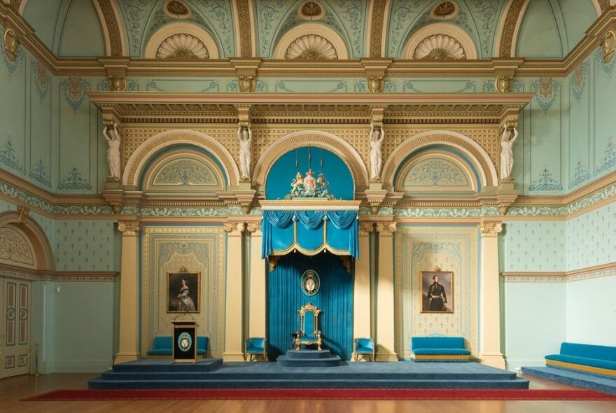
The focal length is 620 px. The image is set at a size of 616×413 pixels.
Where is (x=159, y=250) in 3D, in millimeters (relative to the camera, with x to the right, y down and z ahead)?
(-4210, 1244, 17703)

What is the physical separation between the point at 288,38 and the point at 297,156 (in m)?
3.51

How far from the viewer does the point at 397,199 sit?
57.8ft

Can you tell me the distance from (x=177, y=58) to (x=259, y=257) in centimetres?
626

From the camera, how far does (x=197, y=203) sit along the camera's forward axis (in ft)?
58.0

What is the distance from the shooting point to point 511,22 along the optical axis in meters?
17.9

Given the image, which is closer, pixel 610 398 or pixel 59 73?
pixel 610 398

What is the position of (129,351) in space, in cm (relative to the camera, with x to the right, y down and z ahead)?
(-487, 396, 1695)

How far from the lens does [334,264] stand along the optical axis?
17516 mm

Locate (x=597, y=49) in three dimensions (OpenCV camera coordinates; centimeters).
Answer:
(736, -400, 1584)

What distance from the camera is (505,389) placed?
13500 mm

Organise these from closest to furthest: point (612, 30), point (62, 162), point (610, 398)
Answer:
point (610, 398) < point (612, 30) < point (62, 162)

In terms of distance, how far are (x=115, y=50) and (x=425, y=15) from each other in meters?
9.00

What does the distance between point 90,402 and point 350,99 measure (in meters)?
9.96

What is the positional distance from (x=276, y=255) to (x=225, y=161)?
3144mm

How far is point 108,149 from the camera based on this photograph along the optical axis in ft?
57.2

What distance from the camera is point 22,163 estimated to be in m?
15.5

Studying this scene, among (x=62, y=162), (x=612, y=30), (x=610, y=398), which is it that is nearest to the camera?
(x=610, y=398)

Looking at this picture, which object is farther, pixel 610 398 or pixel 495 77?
pixel 495 77

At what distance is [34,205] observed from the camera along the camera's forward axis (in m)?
16.1

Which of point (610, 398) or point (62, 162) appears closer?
point (610, 398)

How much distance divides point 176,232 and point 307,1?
7.60 meters

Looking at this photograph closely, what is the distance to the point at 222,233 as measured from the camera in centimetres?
1770
